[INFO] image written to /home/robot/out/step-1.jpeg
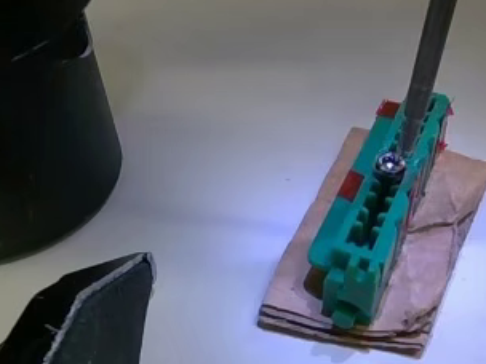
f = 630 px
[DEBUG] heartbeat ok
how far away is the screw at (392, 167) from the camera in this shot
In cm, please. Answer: 9.9 centimeters, roughly.
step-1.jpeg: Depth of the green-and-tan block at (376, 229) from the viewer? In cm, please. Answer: 9.2 centimeters or so.
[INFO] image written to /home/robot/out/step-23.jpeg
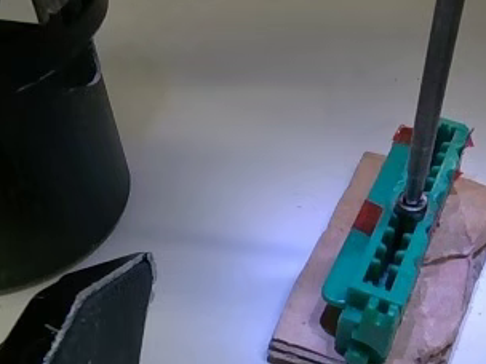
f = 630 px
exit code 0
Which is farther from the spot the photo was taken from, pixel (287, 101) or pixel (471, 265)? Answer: Pixel (287, 101), by depth.
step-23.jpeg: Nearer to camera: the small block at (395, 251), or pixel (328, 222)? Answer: Should be the small block at (395, 251).
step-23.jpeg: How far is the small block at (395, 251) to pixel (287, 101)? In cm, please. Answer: Close to 6.0 centimeters.
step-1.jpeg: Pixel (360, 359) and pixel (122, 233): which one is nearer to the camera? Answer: The closer one is pixel (360, 359).
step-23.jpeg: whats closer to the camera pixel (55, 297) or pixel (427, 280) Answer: That's pixel (55, 297).
